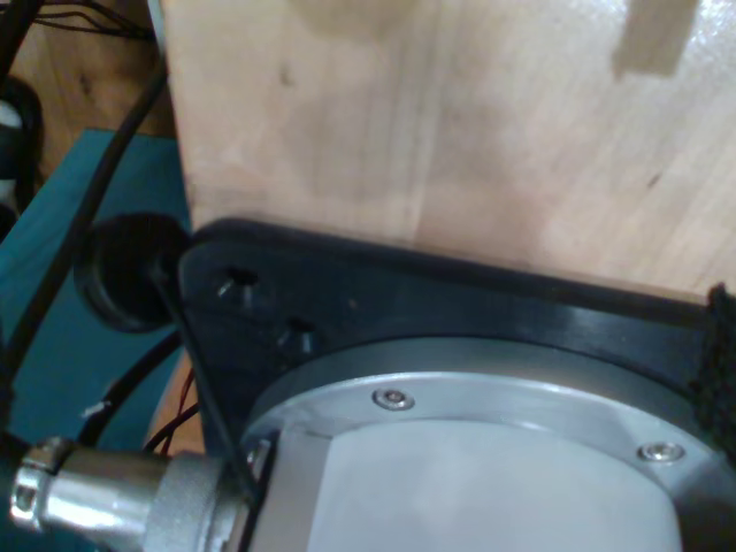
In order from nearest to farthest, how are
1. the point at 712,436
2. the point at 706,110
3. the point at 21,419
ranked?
the point at 706,110
the point at 712,436
the point at 21,419

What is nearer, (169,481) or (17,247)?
(169,481)

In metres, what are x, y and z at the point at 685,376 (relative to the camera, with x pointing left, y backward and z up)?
(-0.059, -0.130, -0.018)

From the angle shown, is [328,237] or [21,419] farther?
[21,419]

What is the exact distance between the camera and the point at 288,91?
10.1 cm

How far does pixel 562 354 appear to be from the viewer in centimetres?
13.0

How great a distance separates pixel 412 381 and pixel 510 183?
0.150 feet

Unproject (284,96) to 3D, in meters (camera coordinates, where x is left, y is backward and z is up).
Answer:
(0.012, -0.101, 0.027)

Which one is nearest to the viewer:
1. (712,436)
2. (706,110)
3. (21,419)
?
(706,110)

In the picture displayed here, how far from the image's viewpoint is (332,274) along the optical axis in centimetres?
12.1

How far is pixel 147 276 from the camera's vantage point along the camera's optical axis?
0.133 m

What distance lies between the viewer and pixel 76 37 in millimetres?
1090

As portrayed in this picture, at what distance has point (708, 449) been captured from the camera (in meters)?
0.136

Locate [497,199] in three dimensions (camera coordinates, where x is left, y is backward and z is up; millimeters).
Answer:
(-21, -109, 13)

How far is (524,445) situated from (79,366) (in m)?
0.823

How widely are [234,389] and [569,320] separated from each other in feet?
0.246

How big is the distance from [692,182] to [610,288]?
0.98 inches

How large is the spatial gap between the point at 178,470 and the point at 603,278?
96 mm

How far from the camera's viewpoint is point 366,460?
0.452ft

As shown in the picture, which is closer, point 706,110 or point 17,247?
point 706,110

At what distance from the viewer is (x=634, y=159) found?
10.0cm

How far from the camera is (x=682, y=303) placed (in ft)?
0.394

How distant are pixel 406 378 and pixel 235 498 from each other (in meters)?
0.045
